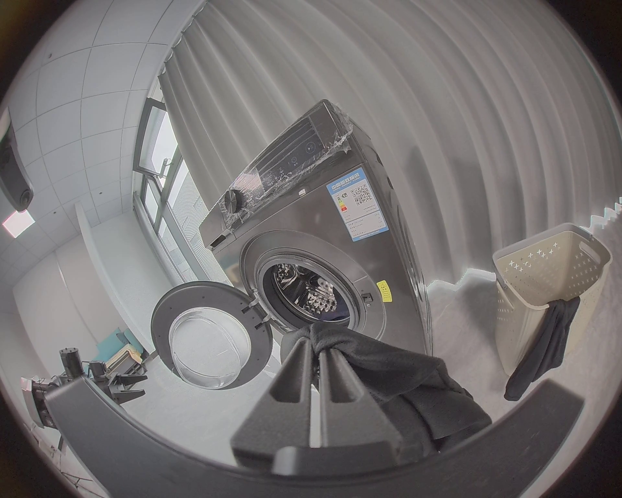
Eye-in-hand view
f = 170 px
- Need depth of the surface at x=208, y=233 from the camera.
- I'd say 51.6 cm.
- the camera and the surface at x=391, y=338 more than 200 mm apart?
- yes
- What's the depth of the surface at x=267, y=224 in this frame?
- 37.6 cm or so.
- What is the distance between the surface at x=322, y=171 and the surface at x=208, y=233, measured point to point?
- That's roughly 45.1 cm.
